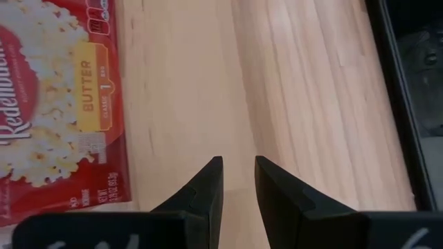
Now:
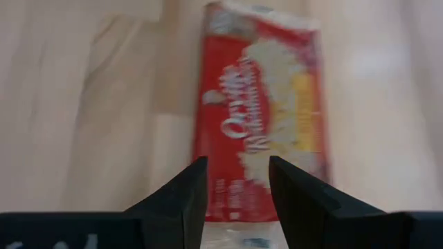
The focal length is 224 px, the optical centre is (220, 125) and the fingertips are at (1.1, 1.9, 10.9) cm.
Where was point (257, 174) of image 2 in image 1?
[12, 169]
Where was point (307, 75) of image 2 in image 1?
[95, 42]
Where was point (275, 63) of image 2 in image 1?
[41, 29]
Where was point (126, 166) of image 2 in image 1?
out of view
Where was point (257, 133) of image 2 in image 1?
[11, 119]
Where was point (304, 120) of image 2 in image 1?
[88, 97]
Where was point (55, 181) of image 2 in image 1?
out of view
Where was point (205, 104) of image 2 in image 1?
out of view
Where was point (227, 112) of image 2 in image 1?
out of view
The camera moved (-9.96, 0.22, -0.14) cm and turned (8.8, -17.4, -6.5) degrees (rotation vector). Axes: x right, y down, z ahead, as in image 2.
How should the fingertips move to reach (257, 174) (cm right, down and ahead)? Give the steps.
In image 1: (12, 169)
Lens distortion: small
Corrected for the turn = (12, 169) rotated by (-8.8, 17.4, 6.5) degrees = (105, 177)
Shift in x = 105 - 257 = -152 px
Pixels from centre = 105 - 220 = -115 px
Depth = (focal length * move right - pixels from centre * move ahead) / shift = (224 * (-9.96) - (-115) * (-0.14)) / (-152) = (-2231.04 - 16.1) / (-152) = -2247.14 / (-152) = 14.8 cm
Right of the camera = (x - centre x) * depth / focal length = (257 - 220) * 14.8 / 224 = 2.4 cm
Down from the camera = (y - centre y) * depth / focal length = (174 - 125) * 14.8 / 224 = 3.2 cm
Offset = (right, down, depth) - fingertips = (2.4, 3.2, 14.8) - (1.1, 1.9, 10.9) = (1.3, 1.3, 3.9) cm
Between the fingers? no
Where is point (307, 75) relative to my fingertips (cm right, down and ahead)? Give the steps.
In image 1: (95, 42)
Lens distortion: small
Corrected for the turn = (95, 42) rotated by (-8.8, 17.4, 6.5) degrees = (183, 78)
Shift in x = 183 - 307 = -124 px
Pixels from centre = 183 - 220 = -37 px
Depth = (focal length * move right - pixels from centre * move ahead) / shift = (224 * (-9.96) - (-37) * (-0.14)) / (-124) = (-2231.04 - 5.18) / (-124) = -2236.22 / (-124) = 18.0 cm
Right of the camera = (x - centre x) * depth / focal length = (307 - 220) * 18.0 / 224 = 7.0 cm
Down from the camera = (y - centre y) * depth / focal length = (75 - 125) * 18.0 / 224 = -4.0 cm
Offset = (right, down, depth) - fingertips = (7.0, -4.0, 18.0) - (1.1, 1.9, 10.9) = (5.9, -5.9, 7.1) cm
Between the fingers? no
